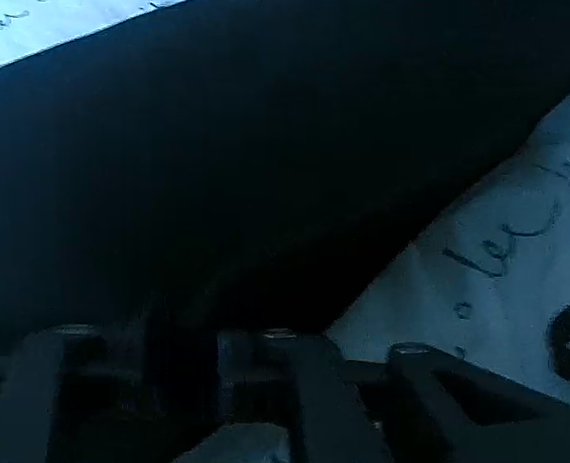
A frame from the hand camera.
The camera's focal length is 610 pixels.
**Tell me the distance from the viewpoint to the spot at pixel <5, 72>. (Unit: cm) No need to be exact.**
Somewhere near 22 centimeters.

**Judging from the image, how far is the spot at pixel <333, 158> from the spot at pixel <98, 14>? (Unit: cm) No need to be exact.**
~16 centimeters

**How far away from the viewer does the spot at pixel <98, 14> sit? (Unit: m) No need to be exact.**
Somewhere near 0.27 meters.

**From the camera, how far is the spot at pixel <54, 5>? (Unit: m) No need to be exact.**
Depth: 0.28 meters.

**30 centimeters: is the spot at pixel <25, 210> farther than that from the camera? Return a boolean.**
false

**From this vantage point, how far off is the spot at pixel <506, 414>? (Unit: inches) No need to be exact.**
3 inches from the camera.

